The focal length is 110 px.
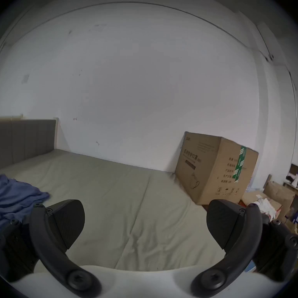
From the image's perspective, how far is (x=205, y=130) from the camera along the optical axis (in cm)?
119.1

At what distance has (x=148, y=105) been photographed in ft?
3.562

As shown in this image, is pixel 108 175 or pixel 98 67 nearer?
pixel 108 175

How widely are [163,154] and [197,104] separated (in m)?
0.701

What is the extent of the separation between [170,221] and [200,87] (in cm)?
134.3

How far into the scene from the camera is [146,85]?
104.1 centimetres

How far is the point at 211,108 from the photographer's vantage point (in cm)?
113.9

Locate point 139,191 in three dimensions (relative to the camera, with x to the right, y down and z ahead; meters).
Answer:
(-0.064, 0.287, 0.702)

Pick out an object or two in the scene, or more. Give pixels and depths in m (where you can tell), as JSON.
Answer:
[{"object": "olive-green bedsheet", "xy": [119, 191], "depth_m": 0.644}, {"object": "blue shirt", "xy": [8, 199]}]

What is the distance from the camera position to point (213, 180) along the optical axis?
0.648 metres

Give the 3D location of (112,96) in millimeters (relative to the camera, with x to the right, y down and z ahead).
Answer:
(-384, -555, 1029)

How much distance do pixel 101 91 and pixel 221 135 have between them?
151.6 cm

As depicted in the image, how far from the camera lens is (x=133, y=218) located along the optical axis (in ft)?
1.479

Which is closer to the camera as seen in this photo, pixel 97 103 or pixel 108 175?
pixel 108 175

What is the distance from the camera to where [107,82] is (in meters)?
0.991

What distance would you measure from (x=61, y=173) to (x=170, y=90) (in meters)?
1.267

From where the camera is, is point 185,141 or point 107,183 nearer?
point 107,183

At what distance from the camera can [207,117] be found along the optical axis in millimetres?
1160
